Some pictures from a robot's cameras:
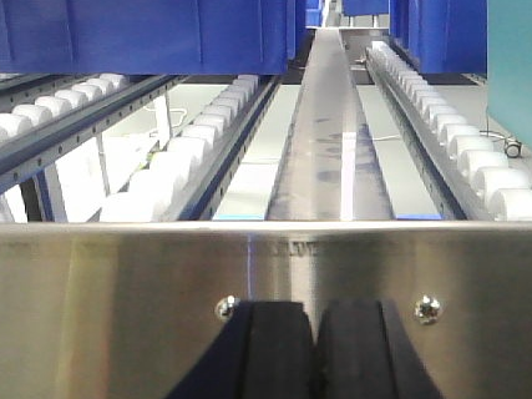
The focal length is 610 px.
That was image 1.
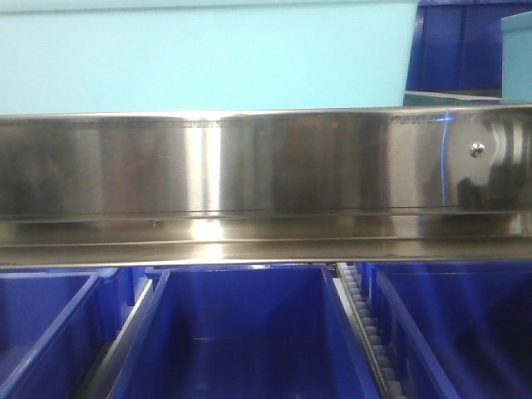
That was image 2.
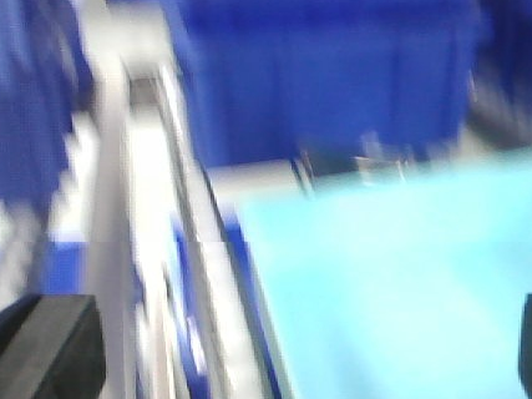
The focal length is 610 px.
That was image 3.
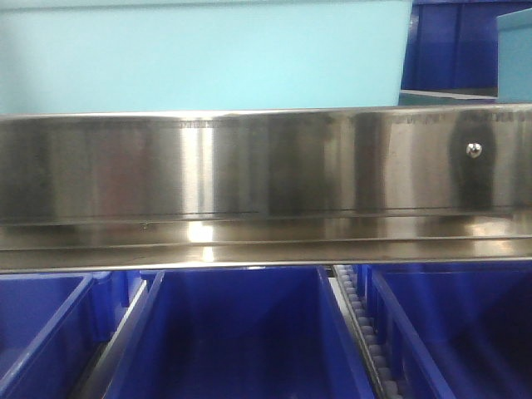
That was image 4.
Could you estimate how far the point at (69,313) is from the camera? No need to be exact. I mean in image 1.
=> 202 millimetres.
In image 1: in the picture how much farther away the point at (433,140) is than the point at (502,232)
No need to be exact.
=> 259 millimetres.
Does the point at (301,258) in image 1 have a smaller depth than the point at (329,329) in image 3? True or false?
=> True.
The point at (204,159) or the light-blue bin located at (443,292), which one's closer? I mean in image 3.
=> The light-blue bin located at (443,292).
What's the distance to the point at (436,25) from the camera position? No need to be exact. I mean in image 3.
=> 650 millimetres.
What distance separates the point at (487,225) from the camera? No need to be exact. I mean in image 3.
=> 485 millimetres.
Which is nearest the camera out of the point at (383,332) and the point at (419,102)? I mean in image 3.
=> The point at (383,332).
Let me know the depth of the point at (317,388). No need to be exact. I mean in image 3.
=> 388 millimetres.
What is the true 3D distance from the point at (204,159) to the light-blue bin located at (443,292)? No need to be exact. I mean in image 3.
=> 325 millimetres.
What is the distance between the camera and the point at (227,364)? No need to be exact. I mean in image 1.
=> 89 millimetres.
